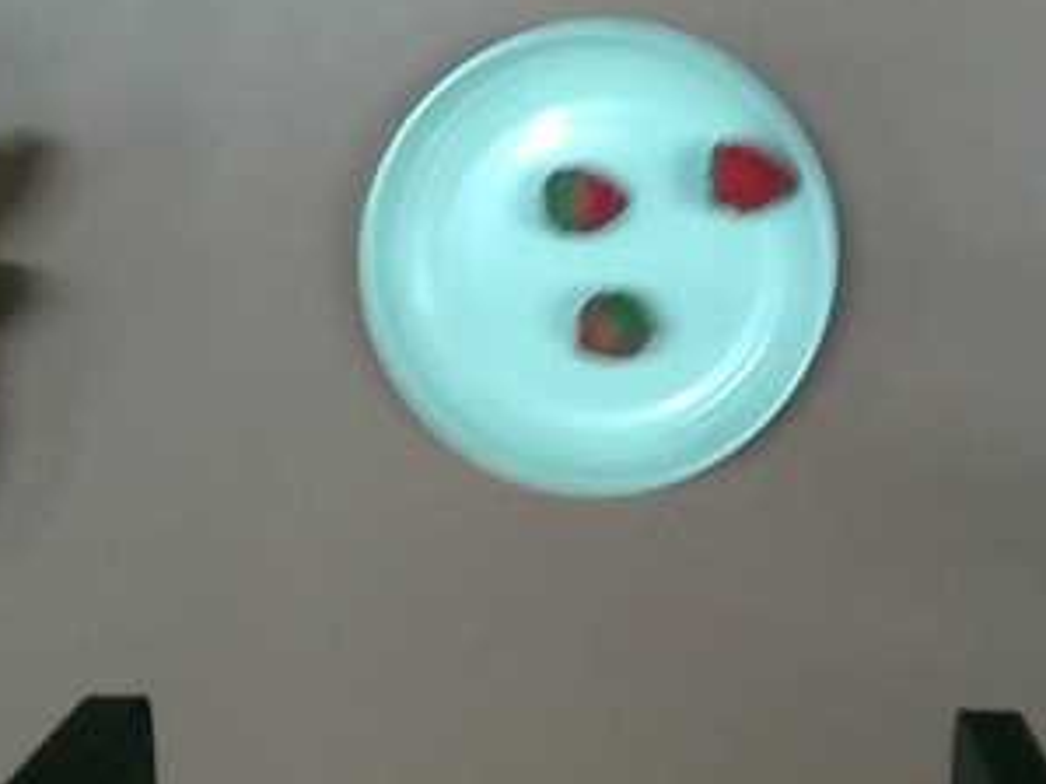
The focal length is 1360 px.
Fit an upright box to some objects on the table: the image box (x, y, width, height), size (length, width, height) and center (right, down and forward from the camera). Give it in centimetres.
- turquoise plate: [360, 21, 480, 476], [20.0, 19.4, 2.0], [3.2, -5.7, 58.2] cm

